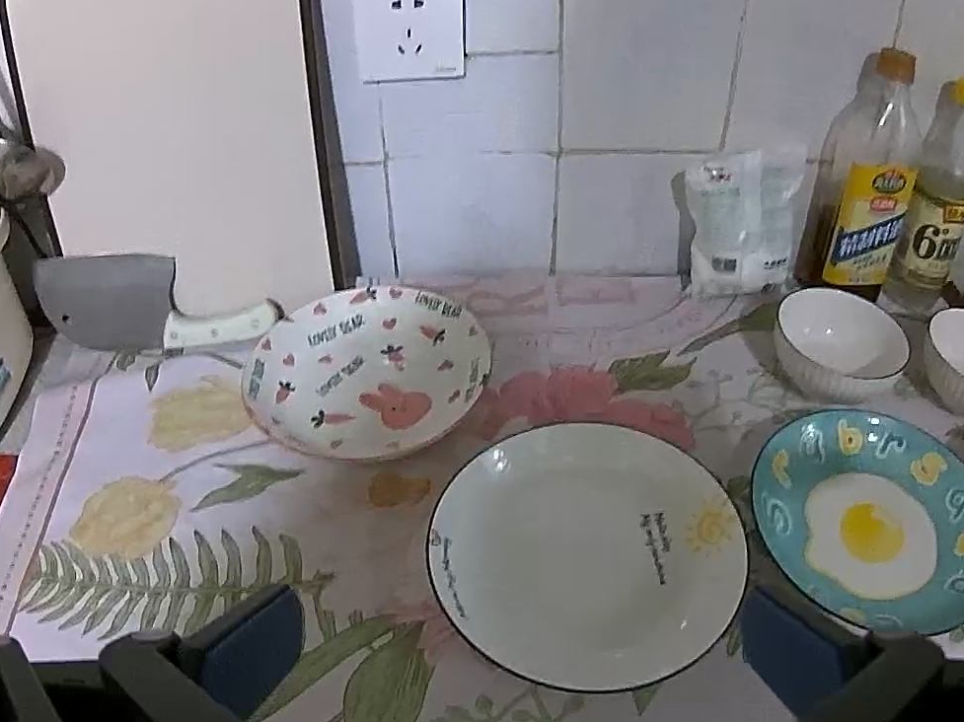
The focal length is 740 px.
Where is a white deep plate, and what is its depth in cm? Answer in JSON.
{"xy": [586, 556], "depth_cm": 48.2}
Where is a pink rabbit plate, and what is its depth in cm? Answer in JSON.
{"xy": [372, 374], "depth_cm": 59.8}
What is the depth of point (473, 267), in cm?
68.5
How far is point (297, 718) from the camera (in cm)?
41.1
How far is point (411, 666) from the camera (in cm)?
43.7
